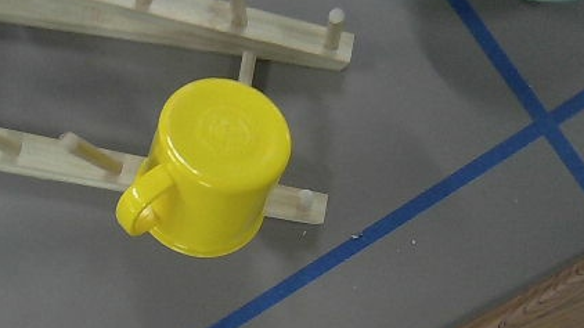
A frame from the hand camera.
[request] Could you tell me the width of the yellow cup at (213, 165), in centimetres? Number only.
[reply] 6.2
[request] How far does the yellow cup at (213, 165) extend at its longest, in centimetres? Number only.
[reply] 9.9
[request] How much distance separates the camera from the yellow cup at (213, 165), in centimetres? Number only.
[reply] 29.7
